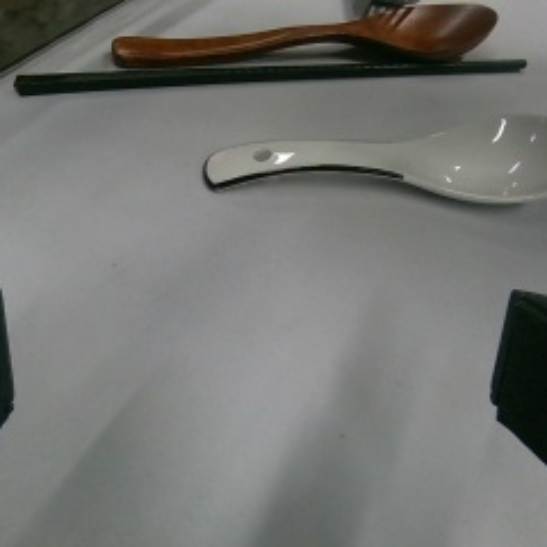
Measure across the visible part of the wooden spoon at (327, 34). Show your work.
Physical size ~ 17.3 cm
Edge pixels: (114, 40), (490, 31)
Size in the image = sqrt((490 - 114)**2 + (40 - 31)**2) = 376 px
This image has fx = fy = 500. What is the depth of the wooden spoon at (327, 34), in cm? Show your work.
Depth = focal length * physical size / size in the image = 500 * 17.3 / 376 = 23.0 cm
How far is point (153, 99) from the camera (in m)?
0.202
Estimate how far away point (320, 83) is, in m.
0.221
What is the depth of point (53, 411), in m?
0.124
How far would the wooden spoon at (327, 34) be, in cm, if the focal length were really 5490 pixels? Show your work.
Depth = focal length * physical size / size in the image = 5490 * 17.3 / 376 = 252.6 cm
